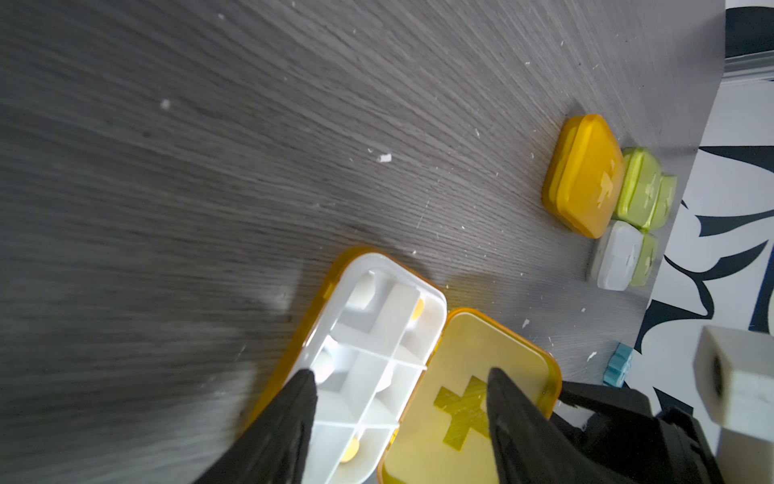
TCP to the lid at (635, 205) along tool axis	8.0 inches
the lid at (635, 205) lateral displacement	10.0 inches to the right
